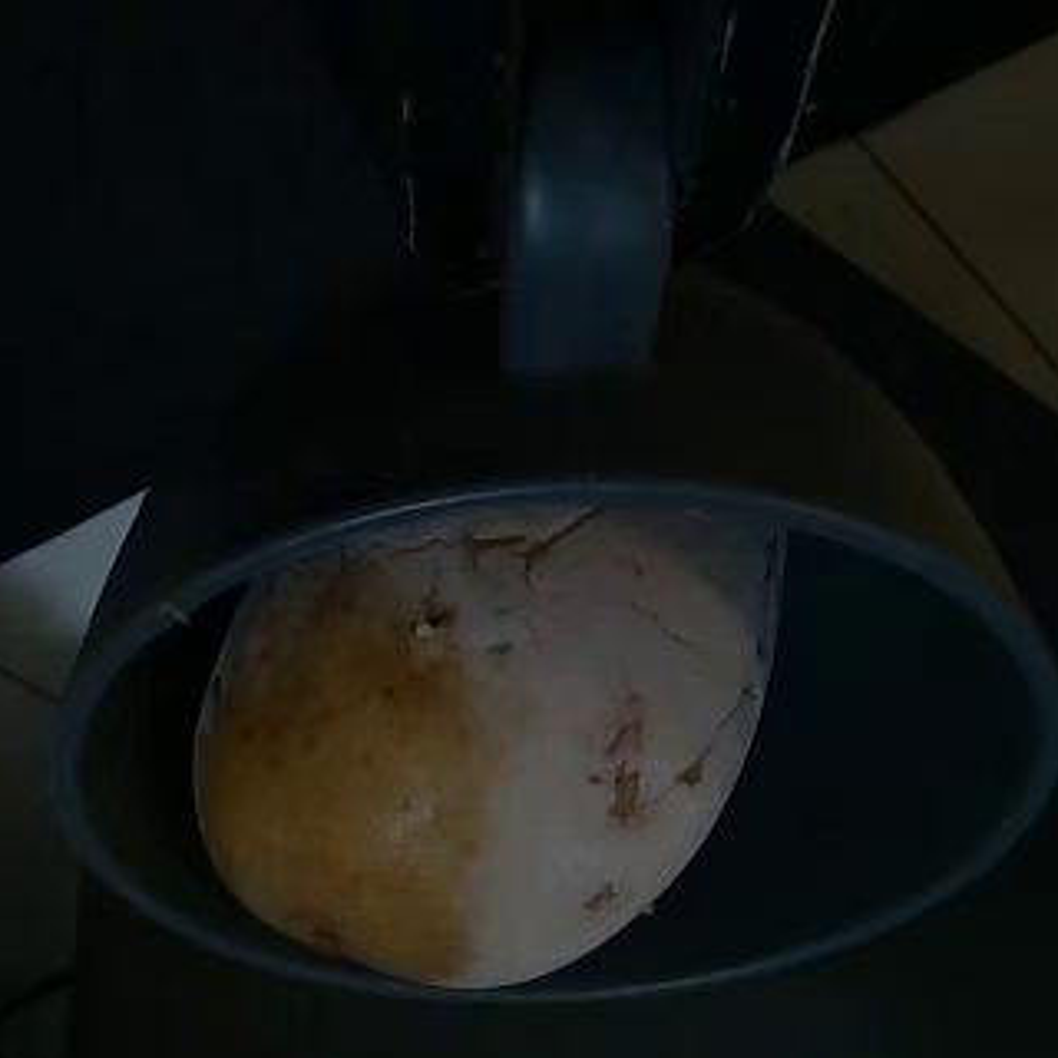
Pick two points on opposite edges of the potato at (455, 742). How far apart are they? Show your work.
True span ≈ 5.4 cm
Edges: (200, 730), (742, 757)
Span in the image = sqrt((742 - 200)^2 + (757 - 730)^2) = 543 px
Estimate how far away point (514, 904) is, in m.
0.119
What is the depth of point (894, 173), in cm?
75.7
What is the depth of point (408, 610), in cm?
11.1
